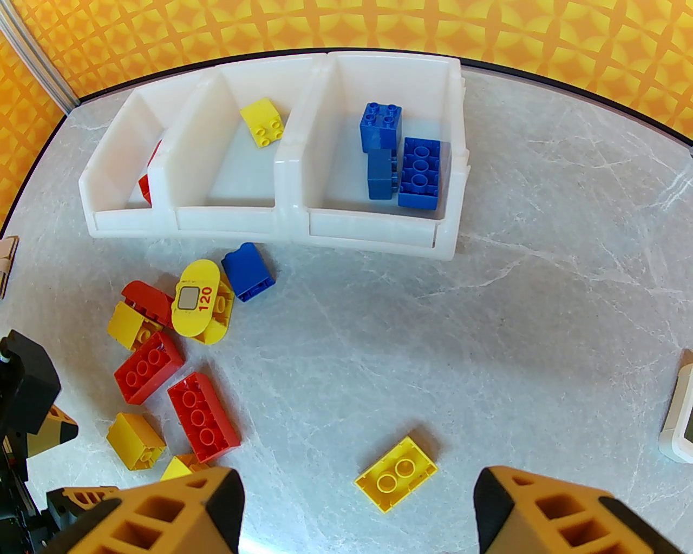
### Tell which is farther away: the spot at (319, 448) or the spot at (140, 180).
The spot at (140, 180) is farther.

### What's the distance from my viewpoint to the spot at (646, 360)? Roughly is fine.
The camera is 23 cm from the spot at (646, 360).

### So how far away from us is the spot at (367, 265) in this picture? Roughly is fine.
It's roughly 29 cm from the lens.

### is the spot at (293, 252) further away than 20 cm from cam
Reply YES or NO.
YES.

